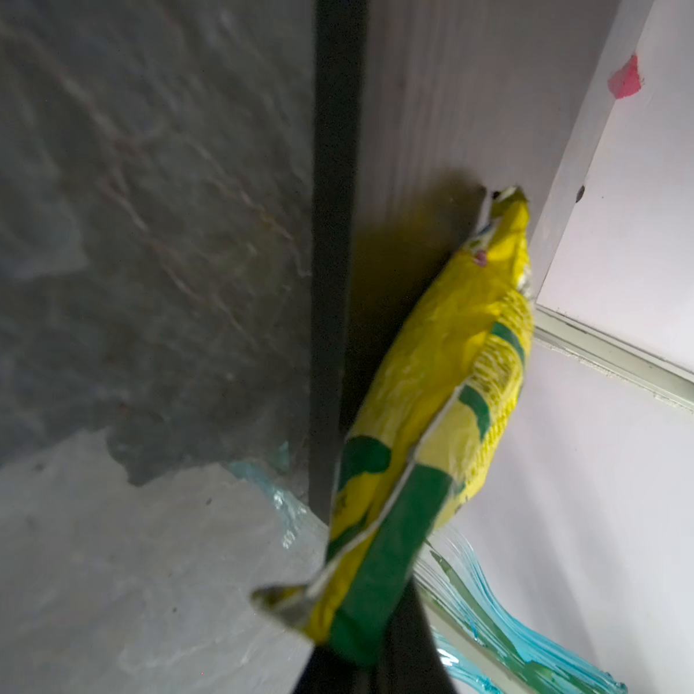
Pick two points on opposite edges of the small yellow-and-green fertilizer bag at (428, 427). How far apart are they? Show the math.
True size ≈ 11.4 cm
Edges: (311, 639), (527, 252)
Size in pixels = √((527 - 311)² + (639 - 252)²) = 443 px
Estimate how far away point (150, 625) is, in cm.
10.2
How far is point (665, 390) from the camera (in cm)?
50.4
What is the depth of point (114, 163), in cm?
5.1
